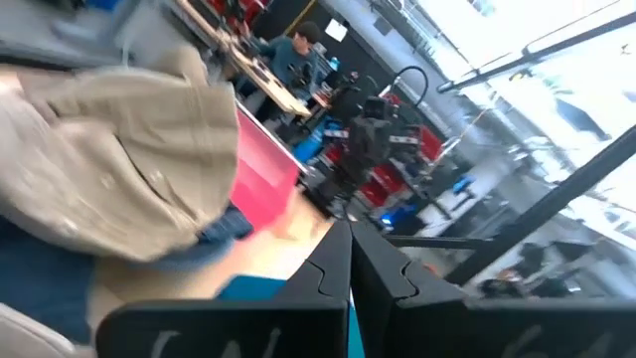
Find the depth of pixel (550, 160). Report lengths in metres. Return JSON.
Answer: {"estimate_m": 4.224}
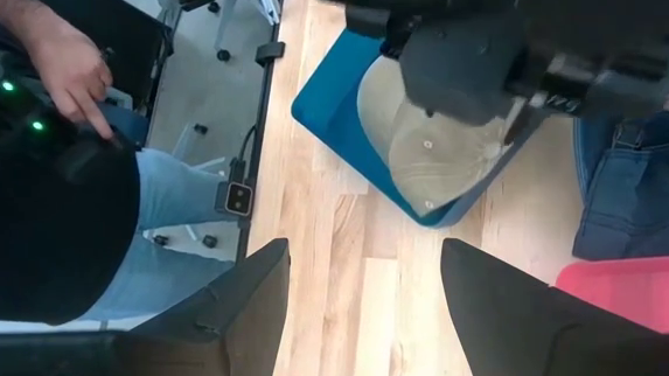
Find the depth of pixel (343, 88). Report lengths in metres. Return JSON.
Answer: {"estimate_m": 0.525}
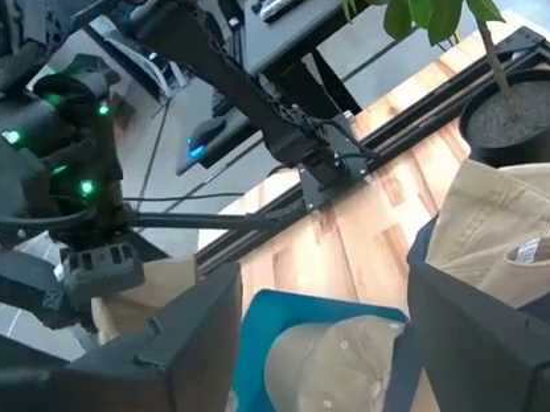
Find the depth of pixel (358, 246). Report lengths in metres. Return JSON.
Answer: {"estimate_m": 0.647}
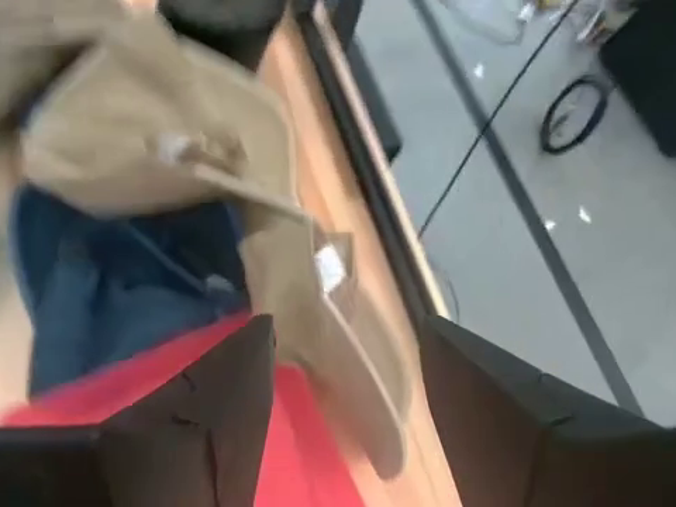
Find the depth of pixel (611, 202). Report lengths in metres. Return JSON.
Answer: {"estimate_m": 1.843}
